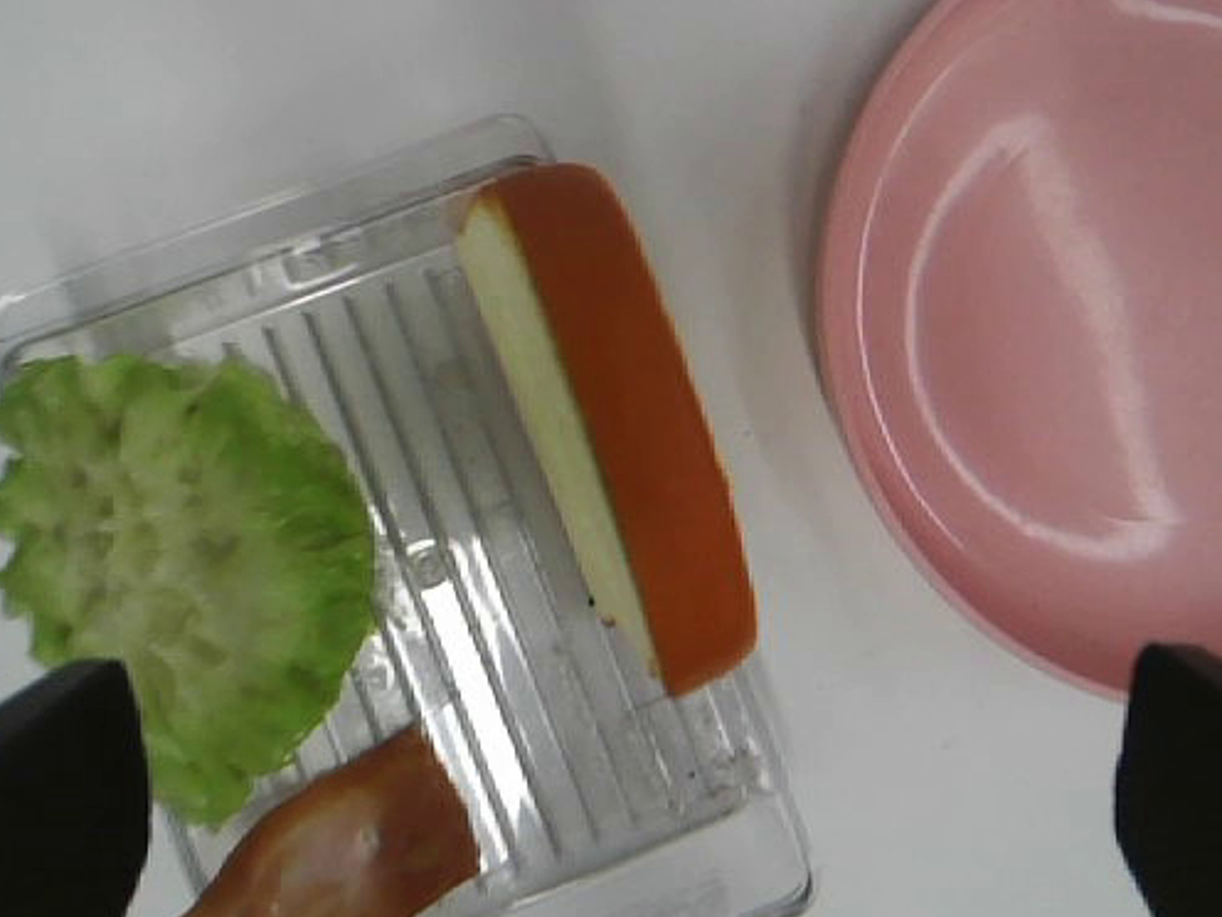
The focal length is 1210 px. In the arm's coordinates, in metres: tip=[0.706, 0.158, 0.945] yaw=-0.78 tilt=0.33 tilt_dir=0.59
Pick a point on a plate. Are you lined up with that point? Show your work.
Plate: pixel (1119, 299)
Spot straight below the gripper: (561, 505)
Error right in the image ≈ 0.152 m
Error up in the image ≈ 0.059 m
Image right, in the arm's axes = (cos(yaw), sin(yaw)) = (cos(-0.78), sin(-0.78)) = (0.711, -0.703)
Image up, in the arm's axes = (-sin(yaw), cos(yaw)) = (0.703, 0.711)
Move = error right · image right + error up · image up = 0.152 · (0.711, -0.703) + 0.059 · (0.703, 0.711) = (0.150, -0.065) m
Target = tip + move = (0.706, 0.158) + (0.150, -0.065) = (0.856, 0.093) m
Distance to move = √(0.150² + (-0.065)²) = 0.163 m
Lined up (within 0.02 m)? 0.163 ≥ 0.02, so no
